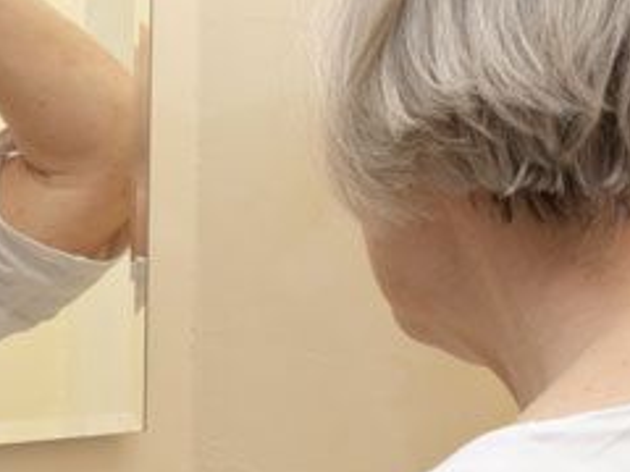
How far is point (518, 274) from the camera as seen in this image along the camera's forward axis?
0.90m

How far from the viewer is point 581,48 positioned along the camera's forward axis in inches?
33.3

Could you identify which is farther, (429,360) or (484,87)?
(429,360)

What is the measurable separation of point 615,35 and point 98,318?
0.64 metres

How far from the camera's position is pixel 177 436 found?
149 cm

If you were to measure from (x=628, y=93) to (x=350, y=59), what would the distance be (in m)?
0.15

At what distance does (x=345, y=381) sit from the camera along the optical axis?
149 cm

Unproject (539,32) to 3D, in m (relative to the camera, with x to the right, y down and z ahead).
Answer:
(0.11, -0.10, 0.85)

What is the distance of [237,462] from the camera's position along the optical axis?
58.9 inches

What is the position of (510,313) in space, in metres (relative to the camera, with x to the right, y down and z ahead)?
(0.10, 0.04, 0.90)

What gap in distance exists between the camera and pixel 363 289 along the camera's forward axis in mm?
1493

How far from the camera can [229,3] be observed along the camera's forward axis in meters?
1.49

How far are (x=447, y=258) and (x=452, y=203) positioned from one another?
0.12ft

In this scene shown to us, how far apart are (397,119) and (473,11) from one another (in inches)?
2.6

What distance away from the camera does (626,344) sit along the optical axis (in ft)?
2.75

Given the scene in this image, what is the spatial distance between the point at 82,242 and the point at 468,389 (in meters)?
0.36

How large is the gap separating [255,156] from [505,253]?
0.61 metres

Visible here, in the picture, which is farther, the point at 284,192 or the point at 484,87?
the point at 284,192

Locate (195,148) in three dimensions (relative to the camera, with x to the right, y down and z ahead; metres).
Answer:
(-0.10, -0.07, 1.49)

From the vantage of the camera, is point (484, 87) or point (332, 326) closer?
point (484, 87)

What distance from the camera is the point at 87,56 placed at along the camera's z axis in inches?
53.8
